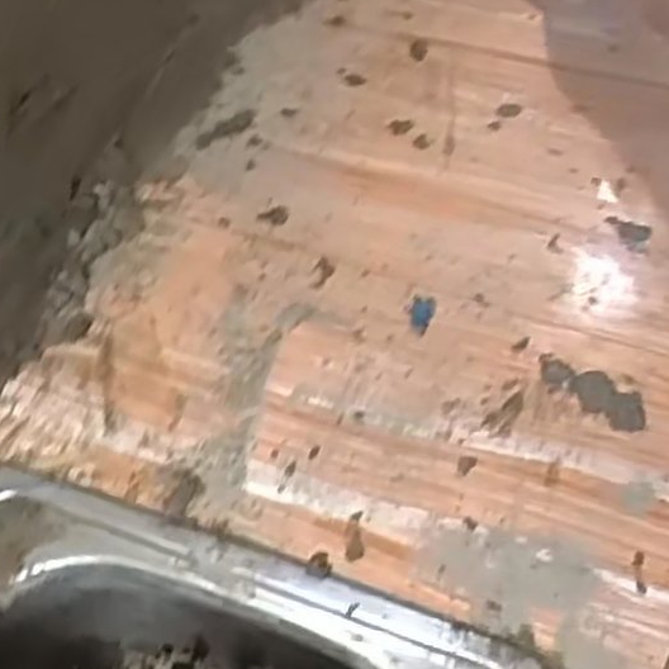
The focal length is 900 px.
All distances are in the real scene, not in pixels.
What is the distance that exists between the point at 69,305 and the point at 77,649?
24.6 centimetres

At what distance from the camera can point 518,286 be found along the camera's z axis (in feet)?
2.107

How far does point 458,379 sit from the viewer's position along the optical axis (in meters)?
0.607

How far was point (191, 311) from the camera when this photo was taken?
656 mm

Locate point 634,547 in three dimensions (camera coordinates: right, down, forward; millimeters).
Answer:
(185, 132, 541)

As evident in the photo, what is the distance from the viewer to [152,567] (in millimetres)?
569

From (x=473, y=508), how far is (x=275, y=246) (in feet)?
0.812

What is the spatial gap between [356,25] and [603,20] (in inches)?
8.14

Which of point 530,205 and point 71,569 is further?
point 530,205

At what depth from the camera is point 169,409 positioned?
2.029 ft

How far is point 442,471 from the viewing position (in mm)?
575

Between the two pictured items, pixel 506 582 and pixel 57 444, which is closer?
pixel 506 582

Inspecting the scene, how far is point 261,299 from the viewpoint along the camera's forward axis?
2.136 feet

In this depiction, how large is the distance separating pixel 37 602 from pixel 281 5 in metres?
0.524

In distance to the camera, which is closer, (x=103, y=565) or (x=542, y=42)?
(x=103, y=565)

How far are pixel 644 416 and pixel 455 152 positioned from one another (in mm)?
261

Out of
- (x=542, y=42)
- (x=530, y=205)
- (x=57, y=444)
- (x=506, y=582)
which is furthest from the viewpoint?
(x=542, y=42)

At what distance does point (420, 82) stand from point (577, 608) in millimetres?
441

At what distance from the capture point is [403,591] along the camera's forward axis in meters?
0.541

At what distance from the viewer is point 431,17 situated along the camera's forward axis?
78.5cm

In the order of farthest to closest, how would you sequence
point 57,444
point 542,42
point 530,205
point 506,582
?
point 542,42
point 530,205
point 57,444
point 506,582

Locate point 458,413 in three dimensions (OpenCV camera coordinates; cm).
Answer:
(8.3, 5.3, 59.6)

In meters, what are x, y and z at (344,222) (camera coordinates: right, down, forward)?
(0.008, -0.084, 0.680)
